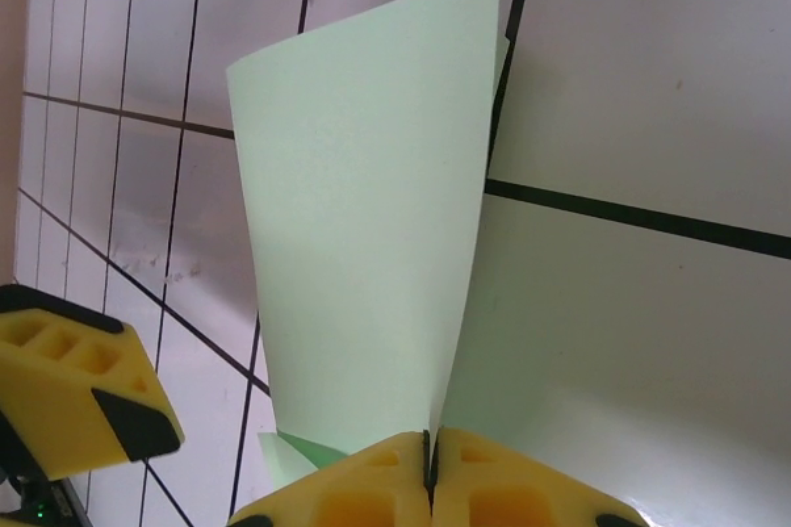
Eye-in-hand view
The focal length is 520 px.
(1) Which way to the paper @ column 363, row 112 from the tool tip, left or right?
Solution: left
(2) Need the vertical delta between the gripper's pointing axis and the paper @ column 363, row 112 in end-effector coordinates. I need it in mm.
Solution: up: 44
(3) how far ahead along the gripper direction is the paper @ column 363, row 112
I need it in mm. Leave out the unit.
Solution: 98
